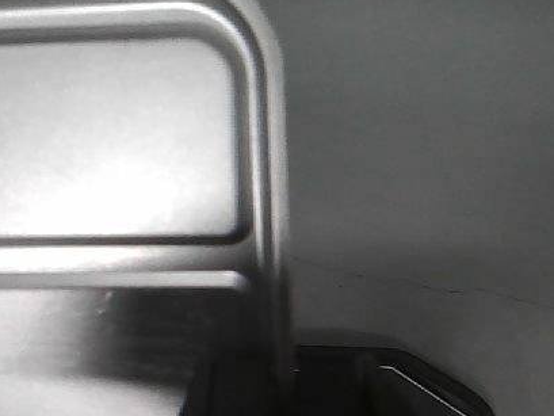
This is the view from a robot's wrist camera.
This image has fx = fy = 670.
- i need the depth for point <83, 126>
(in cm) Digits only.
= 12
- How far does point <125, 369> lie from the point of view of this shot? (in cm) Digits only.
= 12
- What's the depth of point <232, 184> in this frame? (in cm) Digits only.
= 11
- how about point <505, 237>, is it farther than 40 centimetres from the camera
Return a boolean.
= true
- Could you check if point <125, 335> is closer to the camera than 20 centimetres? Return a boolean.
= true
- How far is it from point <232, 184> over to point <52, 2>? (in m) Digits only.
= 0.04
